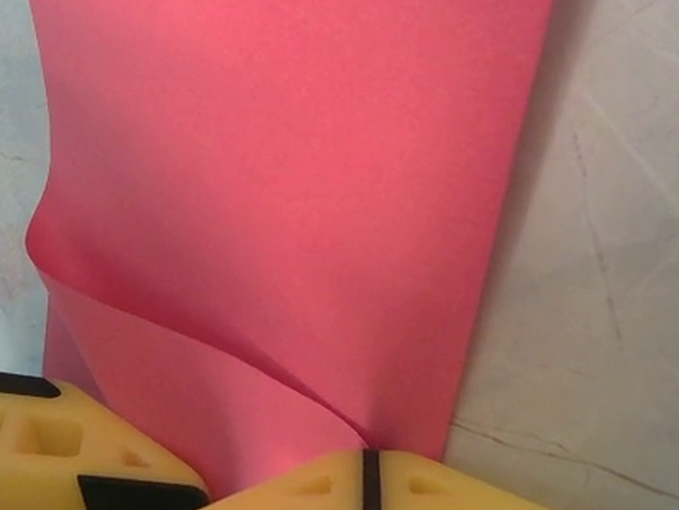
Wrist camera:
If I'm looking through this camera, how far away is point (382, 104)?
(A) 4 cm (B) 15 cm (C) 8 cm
C

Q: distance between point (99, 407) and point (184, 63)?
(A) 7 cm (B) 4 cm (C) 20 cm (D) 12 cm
A

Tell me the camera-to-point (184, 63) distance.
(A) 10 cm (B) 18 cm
A

